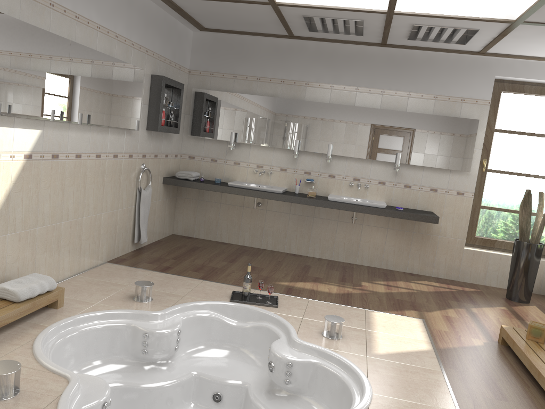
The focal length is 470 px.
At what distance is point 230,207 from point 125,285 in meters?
2.27

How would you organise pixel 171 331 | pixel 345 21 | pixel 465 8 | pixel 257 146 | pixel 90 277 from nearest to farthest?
pixel 171 331, pixel 465 8, pixel 90 277, pixel 345 21, pixel 257 146

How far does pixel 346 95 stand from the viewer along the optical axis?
5663 mm

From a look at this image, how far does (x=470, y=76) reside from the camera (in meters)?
5.39

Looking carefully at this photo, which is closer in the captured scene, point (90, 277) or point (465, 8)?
point (465, 8)

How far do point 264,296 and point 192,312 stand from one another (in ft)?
2.27

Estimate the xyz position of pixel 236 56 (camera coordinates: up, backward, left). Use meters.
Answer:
(1.84, -5.86, 0.45)

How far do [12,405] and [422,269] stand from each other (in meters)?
4.65

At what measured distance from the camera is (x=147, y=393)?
10.6ft

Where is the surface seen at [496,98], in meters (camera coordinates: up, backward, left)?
(1.24, -5.52, -2.62)

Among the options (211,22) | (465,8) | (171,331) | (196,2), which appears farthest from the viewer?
(211,22)

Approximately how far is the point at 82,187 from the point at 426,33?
3.73m

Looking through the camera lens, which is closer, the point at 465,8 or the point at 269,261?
the point at 465,8

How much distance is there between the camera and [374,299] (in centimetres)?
450

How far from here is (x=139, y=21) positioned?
4571mm

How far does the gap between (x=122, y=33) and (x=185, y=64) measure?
5.21 ft

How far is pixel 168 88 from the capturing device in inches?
212

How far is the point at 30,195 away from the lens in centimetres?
339

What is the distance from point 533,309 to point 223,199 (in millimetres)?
3715

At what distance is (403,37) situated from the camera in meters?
4.91

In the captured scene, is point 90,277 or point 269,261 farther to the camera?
point 269,261

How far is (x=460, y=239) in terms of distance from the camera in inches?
220

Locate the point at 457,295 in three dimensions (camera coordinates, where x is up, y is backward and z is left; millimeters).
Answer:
(-964, -5012, -1964)
